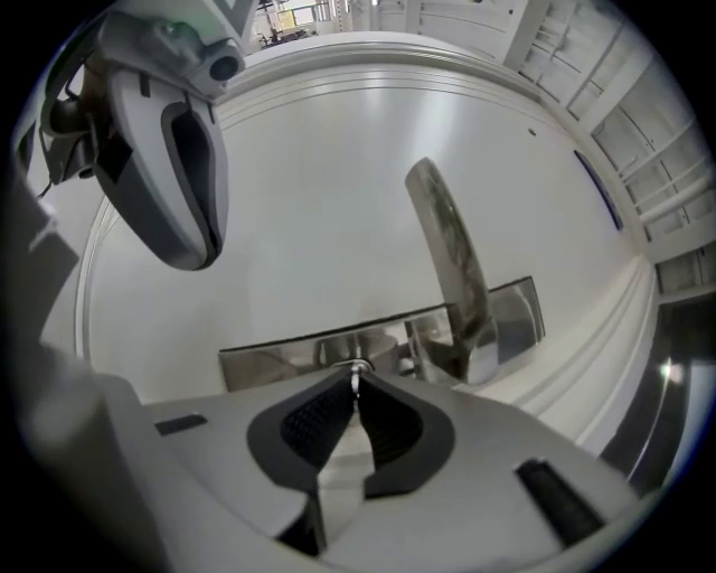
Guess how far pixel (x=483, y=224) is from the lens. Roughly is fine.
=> 15 cm
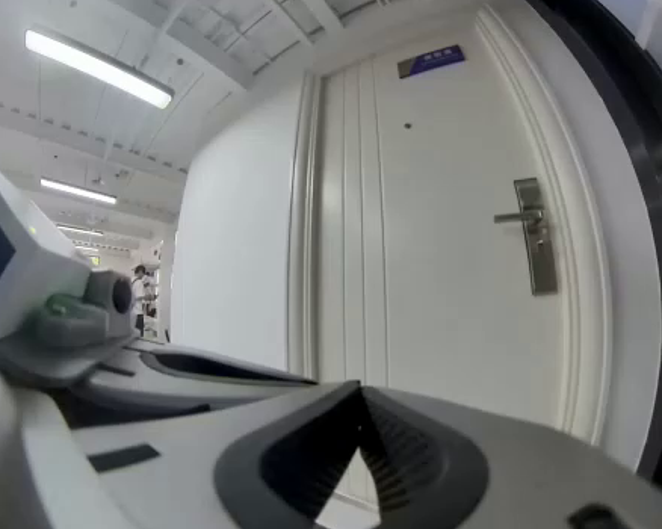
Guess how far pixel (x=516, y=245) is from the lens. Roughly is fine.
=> 50 cm
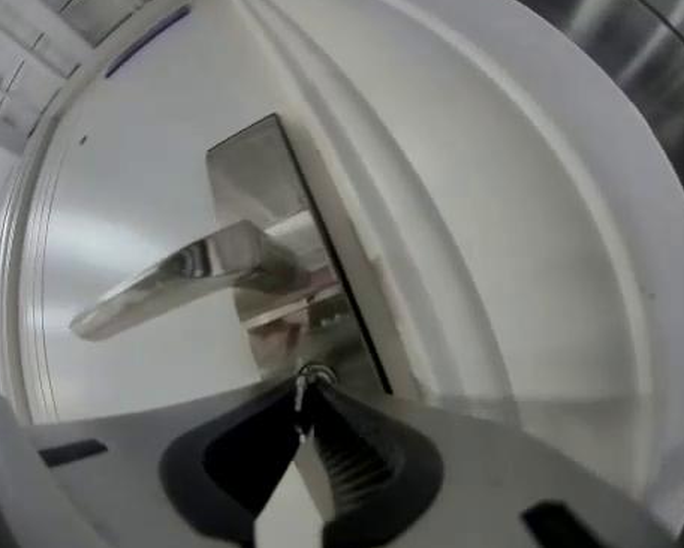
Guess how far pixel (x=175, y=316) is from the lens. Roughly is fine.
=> 15 cm
